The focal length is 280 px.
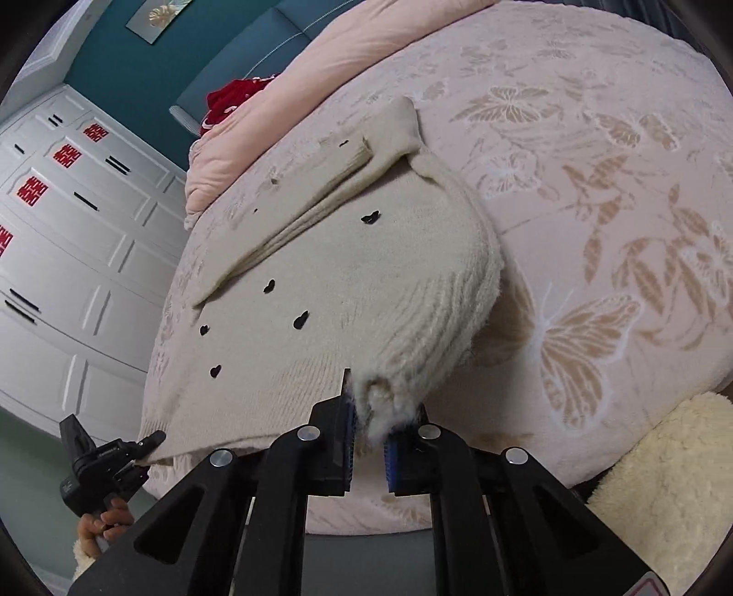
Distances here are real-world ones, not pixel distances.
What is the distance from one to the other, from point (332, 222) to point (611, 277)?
29.2cm

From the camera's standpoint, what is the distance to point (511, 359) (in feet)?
0.52

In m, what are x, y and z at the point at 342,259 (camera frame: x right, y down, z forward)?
(-0.026, -0.049, 0.281)

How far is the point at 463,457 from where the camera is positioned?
6.9cm

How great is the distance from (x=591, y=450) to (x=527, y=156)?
0.825 feet

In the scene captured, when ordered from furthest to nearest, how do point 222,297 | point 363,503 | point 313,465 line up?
point 222,297 → point 363,503 → point 313,465

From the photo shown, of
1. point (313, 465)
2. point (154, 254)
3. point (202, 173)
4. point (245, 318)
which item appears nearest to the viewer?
point (313, 465)

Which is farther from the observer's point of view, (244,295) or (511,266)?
(244,295)

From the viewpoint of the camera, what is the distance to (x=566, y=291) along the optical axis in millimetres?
151

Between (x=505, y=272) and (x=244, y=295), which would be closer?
(x=505, y=272)

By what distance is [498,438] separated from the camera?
0.15 metres

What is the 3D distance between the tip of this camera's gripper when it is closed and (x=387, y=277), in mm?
117

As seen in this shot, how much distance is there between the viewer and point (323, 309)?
0.26m

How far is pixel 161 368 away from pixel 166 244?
1.33 metres

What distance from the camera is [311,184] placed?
1.268ft

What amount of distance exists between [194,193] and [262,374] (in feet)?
3.48

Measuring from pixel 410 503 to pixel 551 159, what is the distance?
30.9 centimetres

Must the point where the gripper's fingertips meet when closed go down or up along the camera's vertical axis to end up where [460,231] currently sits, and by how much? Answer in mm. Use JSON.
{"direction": "up", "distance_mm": 94}

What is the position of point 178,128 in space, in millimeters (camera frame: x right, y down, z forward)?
(-1418, -1347, 1449)

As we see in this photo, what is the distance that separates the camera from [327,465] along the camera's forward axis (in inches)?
2.85

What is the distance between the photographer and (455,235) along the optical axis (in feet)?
0.66

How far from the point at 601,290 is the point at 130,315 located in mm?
1669

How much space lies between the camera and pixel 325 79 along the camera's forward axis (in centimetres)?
72.6

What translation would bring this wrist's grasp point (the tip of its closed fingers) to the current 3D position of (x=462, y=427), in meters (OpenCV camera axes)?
(0.058, 0.038, 0.032)

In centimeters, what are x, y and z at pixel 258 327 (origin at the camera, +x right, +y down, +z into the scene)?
(-12.8, 2.1, 31.5)

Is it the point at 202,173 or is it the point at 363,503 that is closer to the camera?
the point at 363,503

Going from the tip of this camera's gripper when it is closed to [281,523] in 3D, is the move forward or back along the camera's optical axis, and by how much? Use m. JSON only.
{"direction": "back", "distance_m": 0.083}
